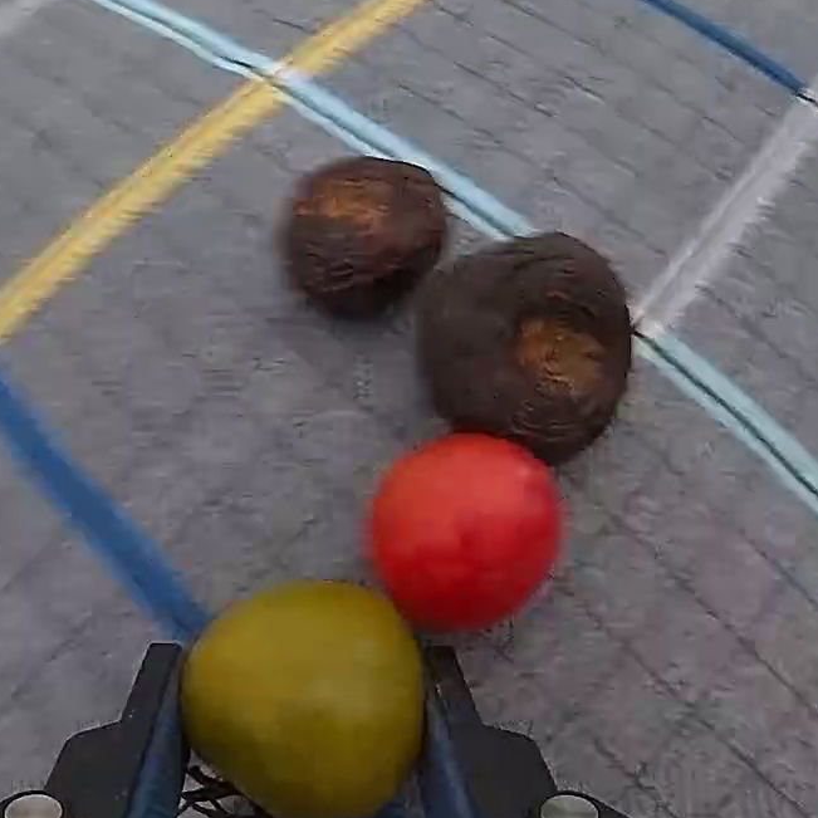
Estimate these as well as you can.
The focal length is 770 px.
If my eyes are on the green fruit at (303, 689) and I'm where the camera is, should I glance right or left to spot the red fruit at (464, 518)? Answer: right
If someone said the green fruit at (303, 689) is to the right of the red fruit at (464, 518) in this photo, would they be wrong? Answer: yes
Discarding the one that sits higher in the picture, which of the green fruit at (303, 689) or the red fruit at (464, 518) is kept? Answer: the green fruit
